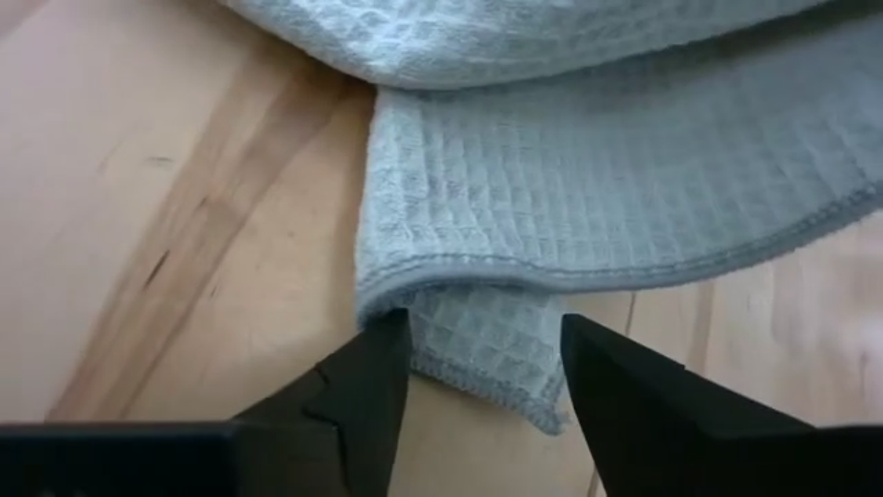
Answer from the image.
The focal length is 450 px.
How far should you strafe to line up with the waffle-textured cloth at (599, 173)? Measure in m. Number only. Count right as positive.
0.029

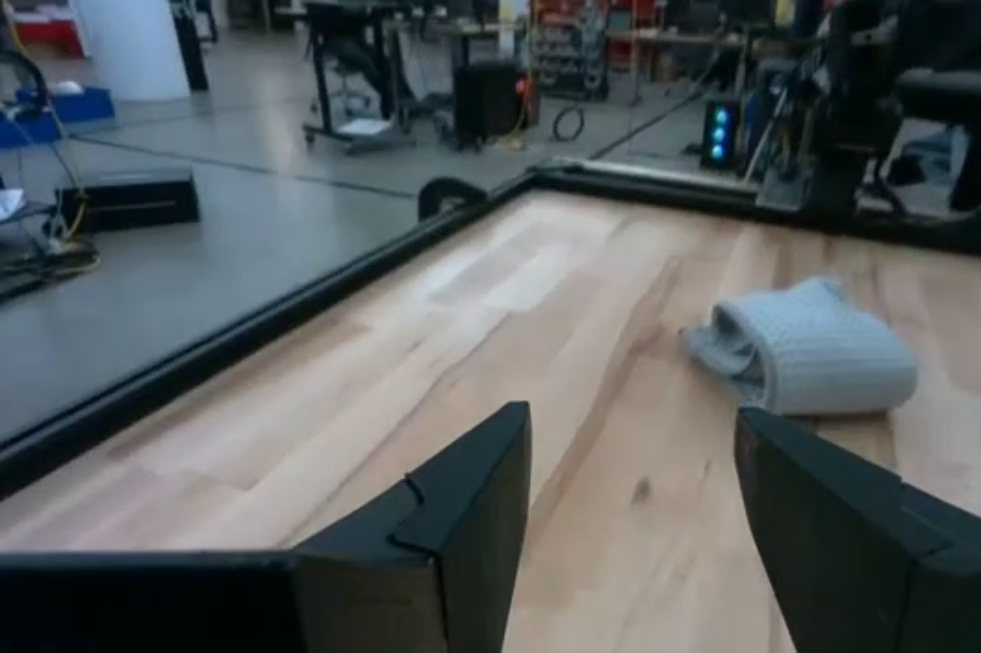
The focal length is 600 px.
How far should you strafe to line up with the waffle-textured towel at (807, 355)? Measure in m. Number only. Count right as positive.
0.102

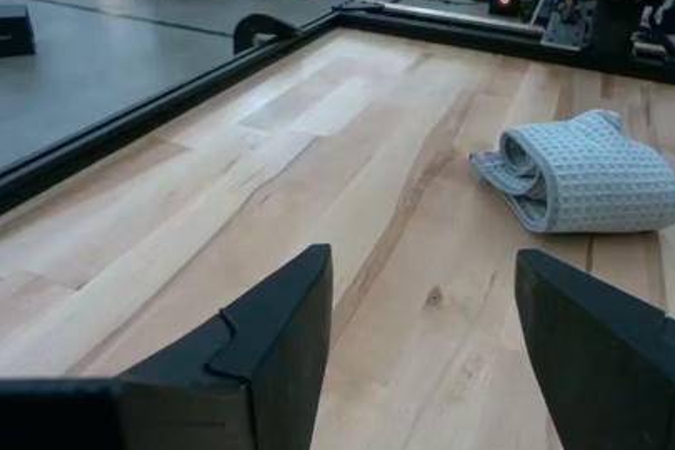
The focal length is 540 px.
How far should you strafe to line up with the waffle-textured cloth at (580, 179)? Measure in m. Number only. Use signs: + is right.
0.120

